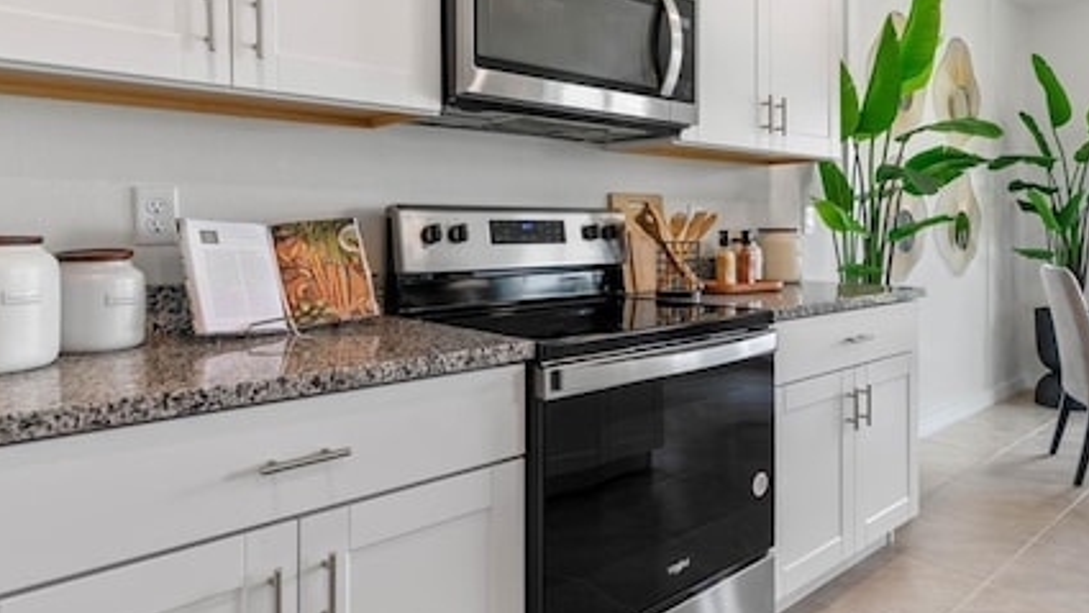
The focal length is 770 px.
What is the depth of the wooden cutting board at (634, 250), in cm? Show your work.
Opposite edges: (634, 192), (634, 295)
Physical size ≈ 33.0 cm
Size in pixels = 295 - 192 = 103 px
Distance from the camera = focal length * physical size / size in pixels = 770 * 33.0 / 103 = 246.7 cm
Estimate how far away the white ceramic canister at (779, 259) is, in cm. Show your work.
Opposite edges: (784, 228), (784, 284)
Physical size ≈ 21.0 cm
Size in pixels = 284 - 228 = 56 px
Distance from the camera = focal length * physical size / size in pixels = 770 * 21.0 / 56 = 288.8 cm
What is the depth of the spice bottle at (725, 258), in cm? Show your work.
Opposite edges: (725, 229), (727, 286)
Physical size ≈ 19.2 cm
Size in pixels = sqrt((727 - 725)^2 + (286 - 229)^2) = 57 px
Distance from the camera = focal length * physical size / size in pixels = 770 * 19.2 / 57 = 259.4 cm
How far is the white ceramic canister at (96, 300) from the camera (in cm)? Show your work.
Opposite edges: (101, 248), (101, 352)
Physical size ≈ 18.7 cm
Size in pixels = 352 - 248 = 104 px
Distance from the camera = focal length * physical size / size in pixels = 770 * 18.7 / 104 = 138.5 cm
